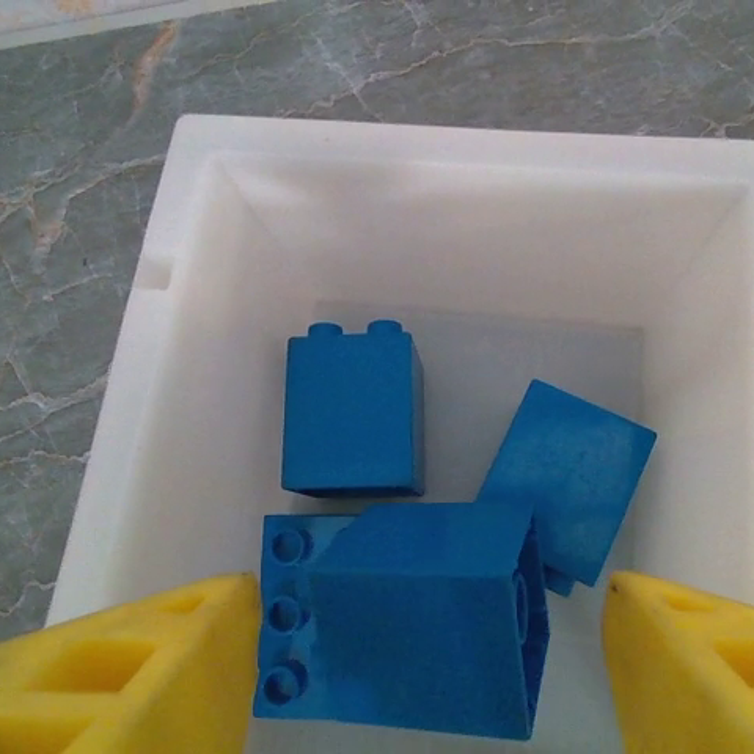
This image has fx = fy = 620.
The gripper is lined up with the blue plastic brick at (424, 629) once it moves 0.001 meters to the left and 0.015 meters down.
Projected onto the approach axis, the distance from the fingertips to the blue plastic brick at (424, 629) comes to 0.008 meters.
